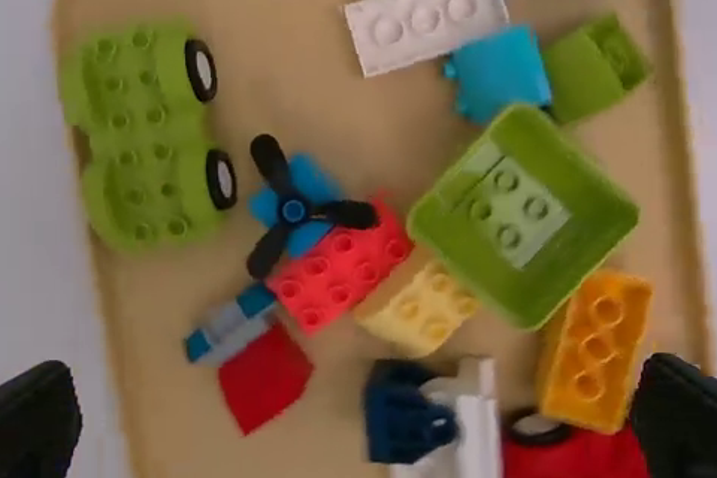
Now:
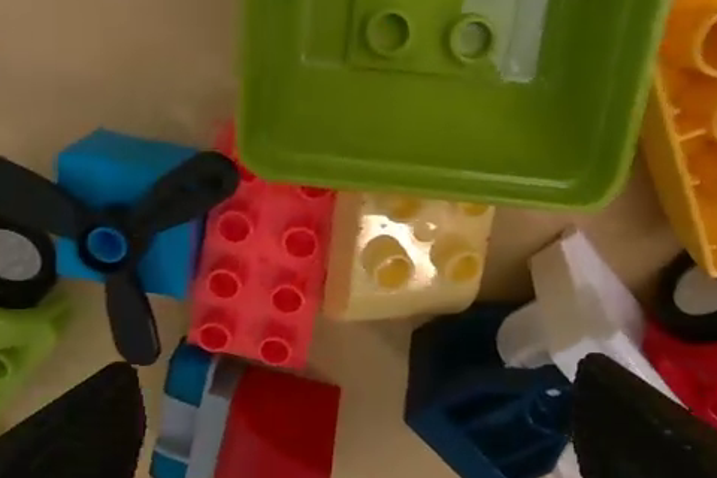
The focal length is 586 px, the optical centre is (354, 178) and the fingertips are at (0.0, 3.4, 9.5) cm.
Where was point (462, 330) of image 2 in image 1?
[408, 370]
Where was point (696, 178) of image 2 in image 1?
[561, 364]
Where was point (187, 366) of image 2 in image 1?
[259, 296]
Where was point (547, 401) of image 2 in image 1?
[435, 423]
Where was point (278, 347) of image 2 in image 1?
[313, 317]
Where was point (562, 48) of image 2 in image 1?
[542, 265]
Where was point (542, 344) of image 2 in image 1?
[452, 393]
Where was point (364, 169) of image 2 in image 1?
[444, 256]
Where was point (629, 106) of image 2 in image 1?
[557, 301]
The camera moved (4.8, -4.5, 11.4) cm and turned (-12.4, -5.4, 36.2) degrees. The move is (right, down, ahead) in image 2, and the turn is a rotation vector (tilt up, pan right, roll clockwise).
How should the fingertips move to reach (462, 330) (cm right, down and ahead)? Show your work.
In image 1: (408, 370)
Lens distortion: small
Without the rotation = (408, 370) rotated by (12.4, 5.4, -36.2) degrees = (522, 164)
Parallax in y = 164 - 330 = -166 px
Pixels from centre = 164 - 178 = -14 px
Depth = (focal length · move down - pixels from centre · move ahead) / parallax = (586 · (-4.5) - (-14) · 11.4) / (-166) = (-2637 - (-159.6)) / (-166) = -2477.4 / (-166) = 14.9 cm
Right of the camera = (x - centre x) · depth / focal length = (462 - 354) · 14.9 / 586 = 2.7 cm
Down from the camera = (y - centre y) · depth / focal length = (330 - 178) · 14.9 / 586 = 3.9 cm
From the fingertips = (right, down, depth) - fingertips = (2.7, 3.9, 14.9) - (0.0, 3.4, 9.5) = (2.7, 0.5, 5.4) cm
Between the fingers? no
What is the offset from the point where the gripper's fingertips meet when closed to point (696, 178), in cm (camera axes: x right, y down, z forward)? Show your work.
In image 1: (561, 364)
Lens distortion: small
Without the rotation = (561, 364) rotated by (12.4, 5.4, -36.2) degrees = (651, 68)
Parallax in y = 68 - 178 = -110 px
Pixels from centre = 68 - 178 = -110 px
Depth = (focal length · move down - pixels from centre · move ahead) / parallax = (586 · (-4.5) - (-110) · 11.4) / (-110) = (-2637 - (-1254)) / (-110) = -1383 / (-110) = 12.6 cm
Right of the camera = (x - centre x) · depth / focal length = (696 - 354) · 12.6 / 586 = 7.4 cm
Down from the camera = (y - centre y) · depth / focal length = (178 - 178) · 12.6 / 586 = 0.0 cm
From the fingertips = (right, down, depth) - fingertips = (7.4, 0.0, 12.6) - (0.0, 3.4, 9.5) = (7.4, -3.4, 3.1) cm
Between the fingers? no
